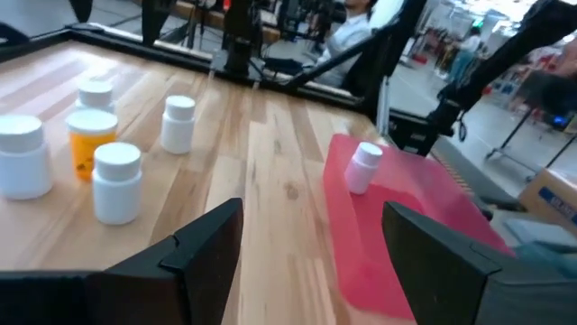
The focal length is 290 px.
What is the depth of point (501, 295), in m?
0.055
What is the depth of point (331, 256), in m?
0.326
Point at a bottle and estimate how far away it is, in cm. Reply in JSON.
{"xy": [117, 172], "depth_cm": 25.0}
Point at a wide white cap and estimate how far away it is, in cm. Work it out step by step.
Location: (178, 107)
Opposite edges: (165, 108), (194, 108)
Span in pixels = 194 - 165 = 29 px
Real span ≈ 3.6 cm
Depth = focal length · real span / span in pixels = 290 · 3.6 / 29 = 36.0 cm
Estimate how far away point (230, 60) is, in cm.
69.7
